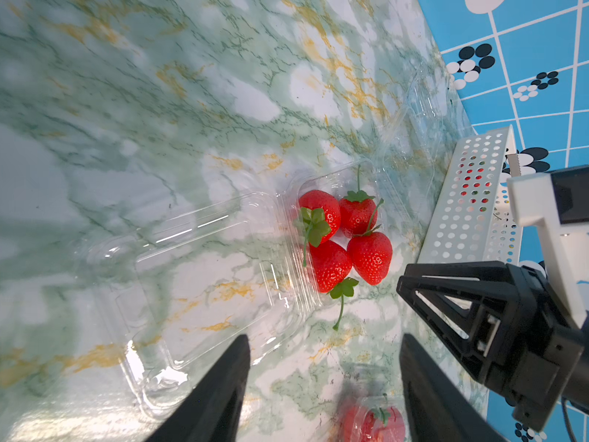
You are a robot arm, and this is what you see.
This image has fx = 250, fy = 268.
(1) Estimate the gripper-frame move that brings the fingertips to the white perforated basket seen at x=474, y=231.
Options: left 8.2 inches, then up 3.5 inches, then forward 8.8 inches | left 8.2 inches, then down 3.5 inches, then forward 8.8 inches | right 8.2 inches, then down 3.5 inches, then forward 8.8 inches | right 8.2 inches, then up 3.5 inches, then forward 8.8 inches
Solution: right 8.2 inches, then down 3.5 inches, then forward 8.8 inches
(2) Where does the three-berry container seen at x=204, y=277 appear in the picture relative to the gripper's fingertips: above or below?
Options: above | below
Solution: above
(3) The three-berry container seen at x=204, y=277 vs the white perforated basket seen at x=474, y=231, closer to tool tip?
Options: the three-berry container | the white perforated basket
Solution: the three-berry container
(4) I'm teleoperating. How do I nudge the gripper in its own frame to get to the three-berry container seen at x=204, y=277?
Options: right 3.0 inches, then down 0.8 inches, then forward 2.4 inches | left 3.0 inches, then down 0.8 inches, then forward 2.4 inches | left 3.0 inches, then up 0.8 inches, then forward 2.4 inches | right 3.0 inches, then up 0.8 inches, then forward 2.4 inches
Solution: left 3.0 inches, then down 0.8 inches, then forward 2.4 inches
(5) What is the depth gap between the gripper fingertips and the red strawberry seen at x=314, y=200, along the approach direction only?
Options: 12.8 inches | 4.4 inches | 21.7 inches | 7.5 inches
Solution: 4.4 inches
